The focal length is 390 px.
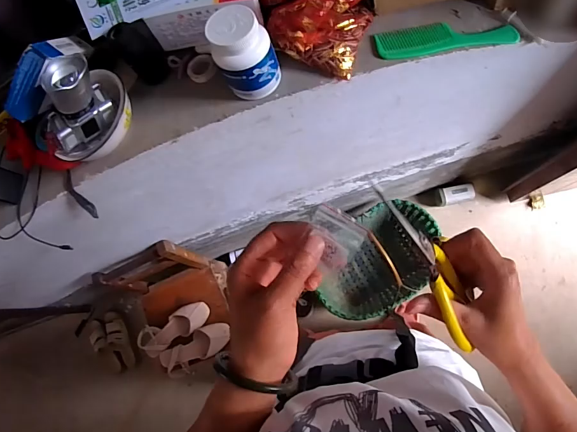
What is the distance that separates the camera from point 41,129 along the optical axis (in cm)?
49.1

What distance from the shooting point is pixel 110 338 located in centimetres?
150.3

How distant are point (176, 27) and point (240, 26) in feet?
0.401

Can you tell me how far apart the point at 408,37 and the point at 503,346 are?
39.2 cm

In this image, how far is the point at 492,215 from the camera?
1.339 meters

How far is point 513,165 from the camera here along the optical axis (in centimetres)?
120.4

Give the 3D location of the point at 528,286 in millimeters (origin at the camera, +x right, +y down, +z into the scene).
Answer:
(932, 253, 1297)

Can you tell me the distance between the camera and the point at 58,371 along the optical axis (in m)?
1.590

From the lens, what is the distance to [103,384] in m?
1.540

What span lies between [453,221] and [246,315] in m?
1.276

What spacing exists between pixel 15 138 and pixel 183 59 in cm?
33.4

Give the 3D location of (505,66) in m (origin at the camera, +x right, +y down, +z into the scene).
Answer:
(0.333, -0.244, 0.514)

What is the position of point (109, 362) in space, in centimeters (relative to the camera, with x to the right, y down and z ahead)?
(-80.3, 62.5, 151.7)

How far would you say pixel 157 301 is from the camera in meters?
1.219

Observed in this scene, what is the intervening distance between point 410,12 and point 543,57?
238 millimetres

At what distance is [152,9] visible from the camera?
407 mm

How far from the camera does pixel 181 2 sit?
0.409 metres

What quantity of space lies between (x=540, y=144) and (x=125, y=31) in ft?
3.965
